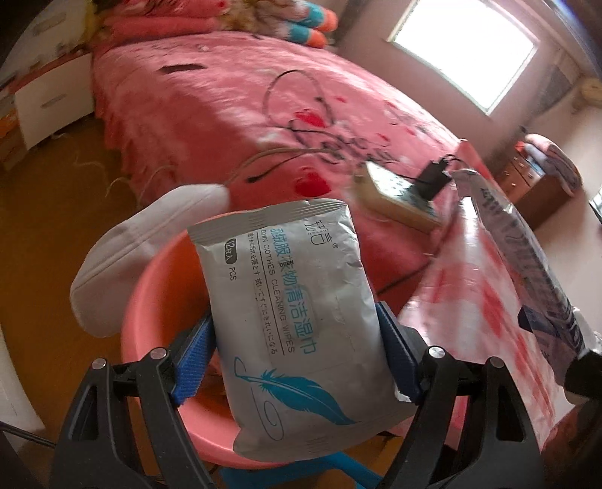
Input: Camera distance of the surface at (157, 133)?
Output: Approx. 37.3 cm
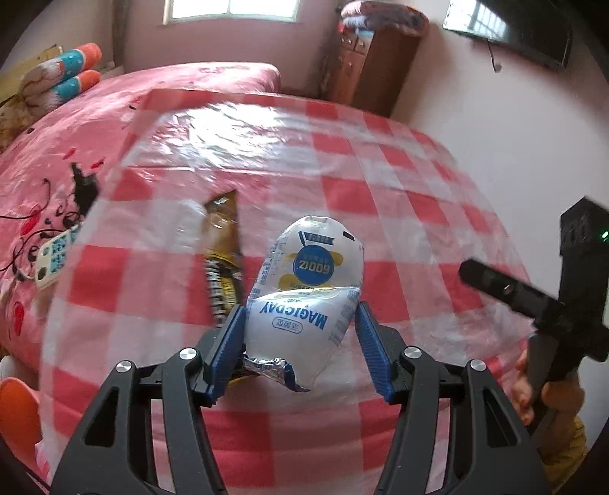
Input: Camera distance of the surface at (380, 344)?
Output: Approx. 8.1 cm
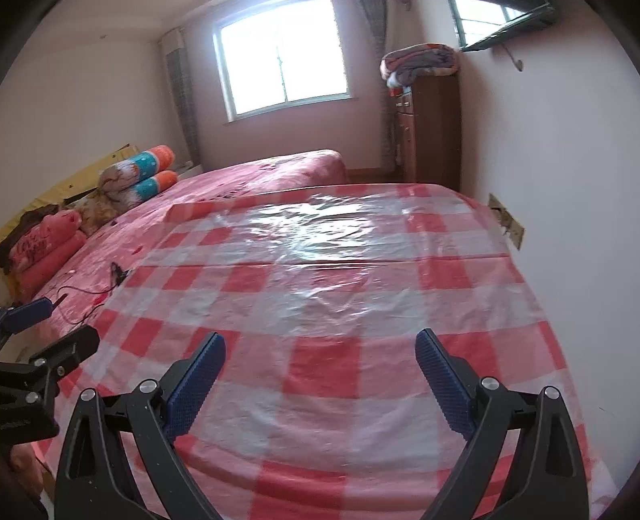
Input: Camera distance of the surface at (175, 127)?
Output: Approx. 243.2 cm
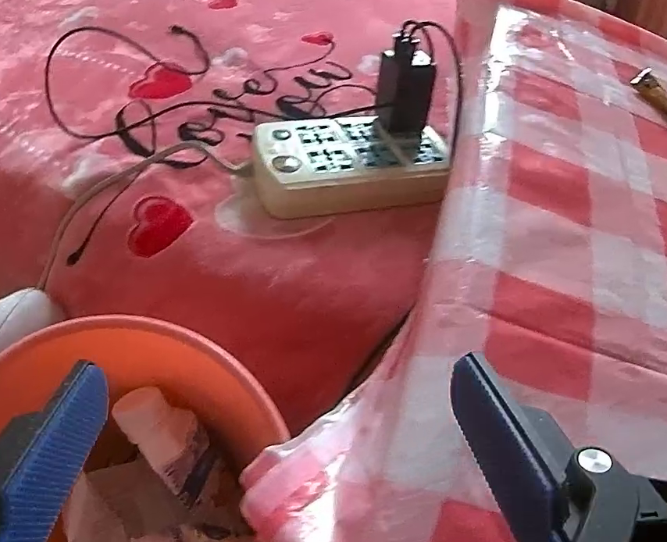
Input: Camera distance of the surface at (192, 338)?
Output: Approx. 26.1 cm
